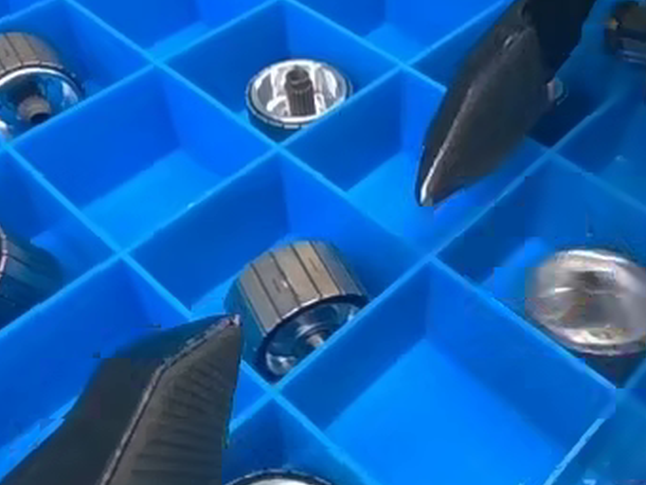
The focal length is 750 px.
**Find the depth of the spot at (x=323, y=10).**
about 27.2cm

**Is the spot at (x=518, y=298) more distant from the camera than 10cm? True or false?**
true

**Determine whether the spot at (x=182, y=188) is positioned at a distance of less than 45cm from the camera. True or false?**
true

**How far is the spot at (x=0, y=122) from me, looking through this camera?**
about 24.5cm

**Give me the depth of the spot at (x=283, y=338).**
about 17.8cm

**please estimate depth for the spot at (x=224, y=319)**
about 10.0cm

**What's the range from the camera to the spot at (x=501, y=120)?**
about 18.6cm

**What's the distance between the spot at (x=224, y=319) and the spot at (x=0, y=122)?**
about 17.6cm

